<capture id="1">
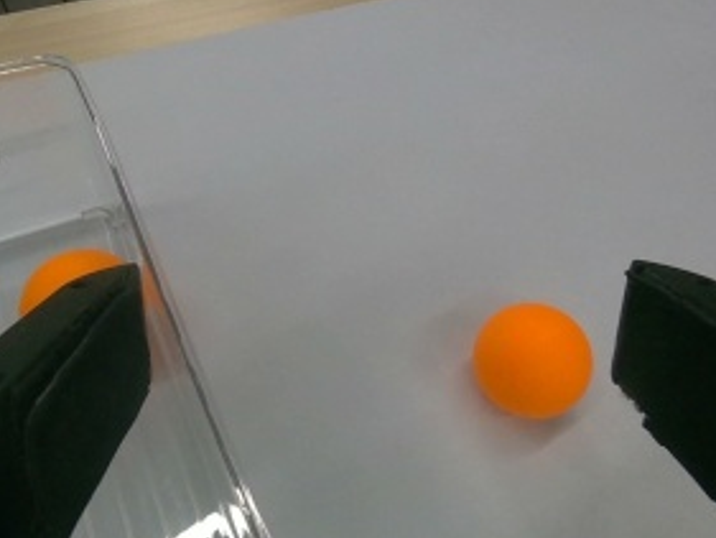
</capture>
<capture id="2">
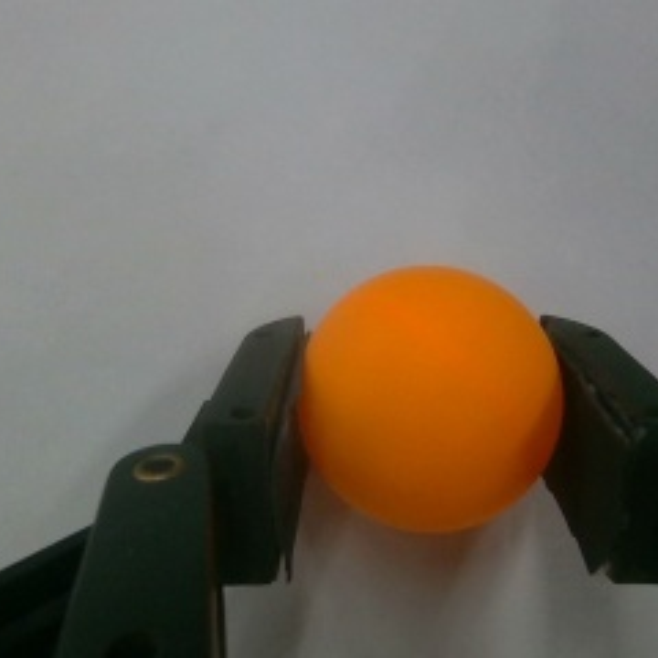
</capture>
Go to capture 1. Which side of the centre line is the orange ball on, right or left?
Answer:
right
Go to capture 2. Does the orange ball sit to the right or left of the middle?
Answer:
right
